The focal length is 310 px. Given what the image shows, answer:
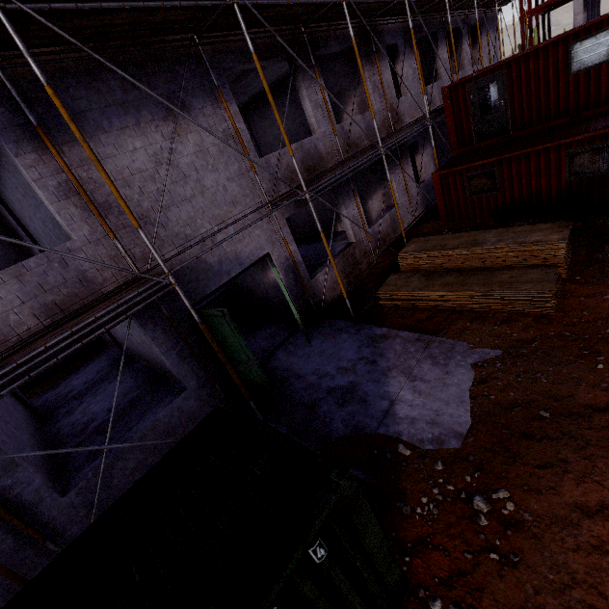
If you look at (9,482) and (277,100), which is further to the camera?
(277,100)

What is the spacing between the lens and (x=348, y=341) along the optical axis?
876 centimetres

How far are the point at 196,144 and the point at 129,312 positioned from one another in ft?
15.3

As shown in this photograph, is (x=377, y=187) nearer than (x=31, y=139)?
No

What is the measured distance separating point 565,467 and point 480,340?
3201 mm

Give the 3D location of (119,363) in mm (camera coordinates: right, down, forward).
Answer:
(-8144, 2607, 13524)

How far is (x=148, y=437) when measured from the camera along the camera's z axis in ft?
22.8

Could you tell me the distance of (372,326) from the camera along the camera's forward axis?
9.00m

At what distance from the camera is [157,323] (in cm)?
695

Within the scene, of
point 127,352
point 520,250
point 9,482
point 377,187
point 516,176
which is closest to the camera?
point 9,482

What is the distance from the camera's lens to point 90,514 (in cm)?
620

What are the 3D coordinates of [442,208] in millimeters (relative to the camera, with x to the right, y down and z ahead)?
(5618, -3888, 12532)

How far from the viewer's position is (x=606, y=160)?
895 centimetres

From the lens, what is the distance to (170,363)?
23.6 ft

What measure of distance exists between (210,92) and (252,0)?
205 centimetres

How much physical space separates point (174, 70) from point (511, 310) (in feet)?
31.5

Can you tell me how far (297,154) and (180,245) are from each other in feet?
16.1

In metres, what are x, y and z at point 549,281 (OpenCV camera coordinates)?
(5.56, -0.51, 7.00)

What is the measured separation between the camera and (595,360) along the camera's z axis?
19.0ft

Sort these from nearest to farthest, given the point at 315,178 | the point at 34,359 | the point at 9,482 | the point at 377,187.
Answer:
the point at 34,359
the point at 9,482
the point at 315,178
the point at 377,187

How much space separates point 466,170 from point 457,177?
396 millimetres

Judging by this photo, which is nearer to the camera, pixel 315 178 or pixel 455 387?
pixel 455 387

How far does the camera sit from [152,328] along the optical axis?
689 centimetres
